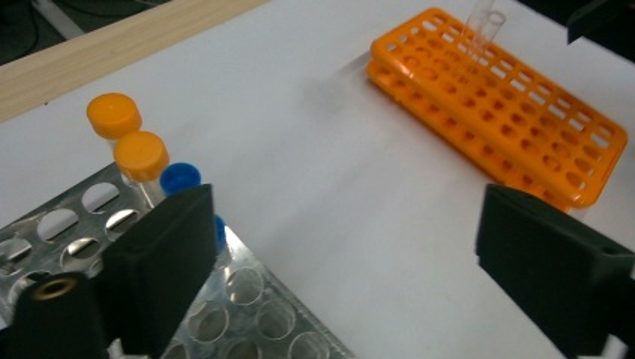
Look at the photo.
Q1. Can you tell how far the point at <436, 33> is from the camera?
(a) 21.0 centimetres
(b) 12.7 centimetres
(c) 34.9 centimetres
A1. c

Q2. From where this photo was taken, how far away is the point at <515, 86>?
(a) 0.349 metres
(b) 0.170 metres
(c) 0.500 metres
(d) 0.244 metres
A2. a

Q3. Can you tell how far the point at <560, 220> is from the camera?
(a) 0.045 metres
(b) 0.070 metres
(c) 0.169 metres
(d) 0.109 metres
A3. b

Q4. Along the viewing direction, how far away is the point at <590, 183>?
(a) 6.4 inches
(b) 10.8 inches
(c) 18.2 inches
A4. b

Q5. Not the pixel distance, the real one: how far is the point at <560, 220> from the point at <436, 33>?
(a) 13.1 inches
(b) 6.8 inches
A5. a

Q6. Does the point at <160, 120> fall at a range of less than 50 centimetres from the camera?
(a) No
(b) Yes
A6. b

